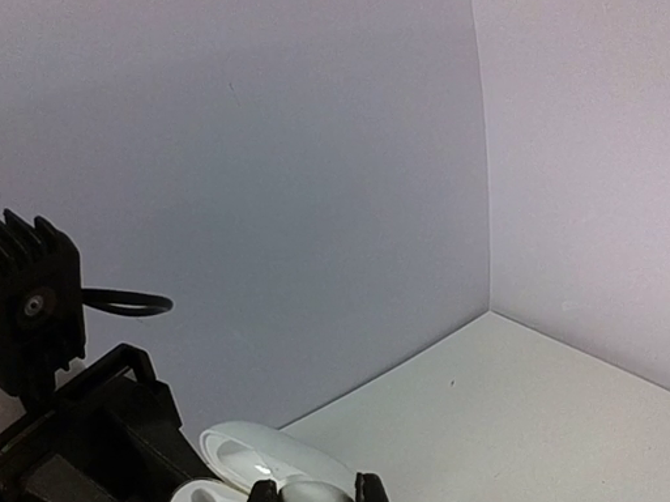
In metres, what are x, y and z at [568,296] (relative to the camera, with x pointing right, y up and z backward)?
(0.374, -0.069, -0.651)

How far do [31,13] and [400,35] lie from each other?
440 millimetres

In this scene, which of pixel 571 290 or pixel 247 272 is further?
pixel 571 290

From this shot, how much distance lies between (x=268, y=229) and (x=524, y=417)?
16.12 inches

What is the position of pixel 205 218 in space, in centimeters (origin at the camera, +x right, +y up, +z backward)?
(-13.7, 3.5, -46.4)

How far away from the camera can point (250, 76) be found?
1.487 feet

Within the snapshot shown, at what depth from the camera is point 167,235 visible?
445 mm

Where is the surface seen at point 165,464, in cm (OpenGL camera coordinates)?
(-5.9, -7.4, -13.6)

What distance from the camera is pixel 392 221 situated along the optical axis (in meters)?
0.61

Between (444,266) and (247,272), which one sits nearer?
(247,272)

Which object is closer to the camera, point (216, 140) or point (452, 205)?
point (216, 140)

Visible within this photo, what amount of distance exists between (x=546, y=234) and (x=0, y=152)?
2.367ft

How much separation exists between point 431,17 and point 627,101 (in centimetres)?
29.1

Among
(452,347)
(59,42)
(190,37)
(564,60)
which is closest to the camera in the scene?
(59,42)

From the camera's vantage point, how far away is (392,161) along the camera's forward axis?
591mm

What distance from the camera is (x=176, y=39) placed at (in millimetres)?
399

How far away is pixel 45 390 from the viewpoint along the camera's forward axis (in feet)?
0.41

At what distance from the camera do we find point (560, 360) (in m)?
0.63

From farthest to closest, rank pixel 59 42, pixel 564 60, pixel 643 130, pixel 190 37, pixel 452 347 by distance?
pixel 452 347 > pixel 564 60 > pixel 643 130 > pixel 190 37 > pixel 59 42

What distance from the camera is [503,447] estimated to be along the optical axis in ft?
1.61

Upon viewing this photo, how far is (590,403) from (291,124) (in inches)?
20.97

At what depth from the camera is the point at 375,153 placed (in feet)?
1.88

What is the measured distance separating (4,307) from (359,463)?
0.49 m
